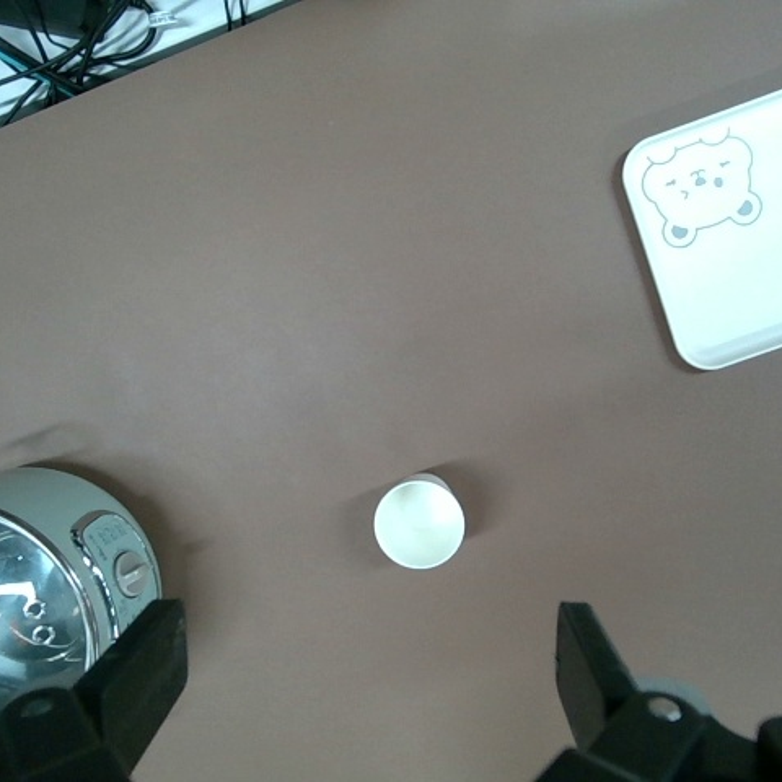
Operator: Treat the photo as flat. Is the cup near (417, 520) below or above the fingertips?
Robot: above
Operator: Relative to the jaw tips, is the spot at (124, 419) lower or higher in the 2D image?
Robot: higher
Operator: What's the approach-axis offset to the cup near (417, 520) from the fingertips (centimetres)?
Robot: 37.0
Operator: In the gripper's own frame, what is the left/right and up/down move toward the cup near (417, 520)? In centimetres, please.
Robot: right: 1.6; down: 7.5
